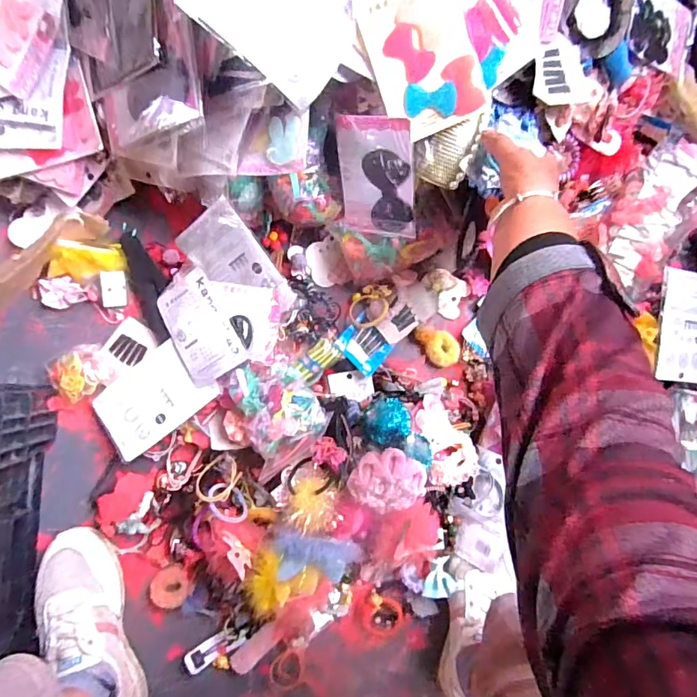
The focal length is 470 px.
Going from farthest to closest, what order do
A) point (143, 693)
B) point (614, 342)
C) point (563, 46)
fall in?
point (143, 693) > point (563, 46) > point (614, 342)

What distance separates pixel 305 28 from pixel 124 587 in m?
0.66

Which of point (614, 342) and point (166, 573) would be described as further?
point (166, 573)

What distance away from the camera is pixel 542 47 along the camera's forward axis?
50.3 cm

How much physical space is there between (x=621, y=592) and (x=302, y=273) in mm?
506

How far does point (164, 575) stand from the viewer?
0.59 m

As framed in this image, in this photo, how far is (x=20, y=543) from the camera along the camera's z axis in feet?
1.77

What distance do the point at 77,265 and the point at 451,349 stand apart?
1.602 ft

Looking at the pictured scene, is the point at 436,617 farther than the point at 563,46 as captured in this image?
Yes

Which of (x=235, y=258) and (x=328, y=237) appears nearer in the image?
(x=235, y=258)

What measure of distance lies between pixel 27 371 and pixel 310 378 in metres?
0.36

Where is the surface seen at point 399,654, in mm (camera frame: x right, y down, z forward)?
(68, 409, 630)

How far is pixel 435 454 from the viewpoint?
60.0 cm

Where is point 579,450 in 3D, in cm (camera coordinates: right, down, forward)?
(12.1, 5.3, 24.7)

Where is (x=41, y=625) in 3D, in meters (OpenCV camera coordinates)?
(-0.348, 0.314, 0.535)

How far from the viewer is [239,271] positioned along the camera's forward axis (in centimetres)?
54.8

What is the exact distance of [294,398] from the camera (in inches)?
21.47

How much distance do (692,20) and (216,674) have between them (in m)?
1.04

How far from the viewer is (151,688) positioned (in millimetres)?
585

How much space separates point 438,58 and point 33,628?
761 mm

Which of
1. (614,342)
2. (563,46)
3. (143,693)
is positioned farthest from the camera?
(143,693)

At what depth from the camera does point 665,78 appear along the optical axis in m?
0.61

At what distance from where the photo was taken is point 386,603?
0.63m
